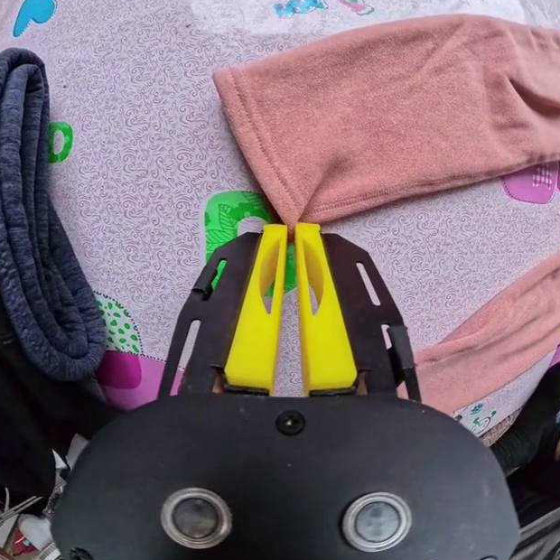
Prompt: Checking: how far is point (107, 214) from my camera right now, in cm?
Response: Estimated at 19.8 cm.

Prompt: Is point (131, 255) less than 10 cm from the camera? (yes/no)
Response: no

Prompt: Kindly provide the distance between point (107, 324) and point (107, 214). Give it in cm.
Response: Around 12.0 cm, point to point.

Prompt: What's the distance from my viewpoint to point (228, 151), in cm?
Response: It's about 18.3 cm away.

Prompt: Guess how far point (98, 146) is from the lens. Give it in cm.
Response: Roughly 17.4 cm from the viewpoint.

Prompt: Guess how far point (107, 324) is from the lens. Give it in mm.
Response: Depth: 239 mm.

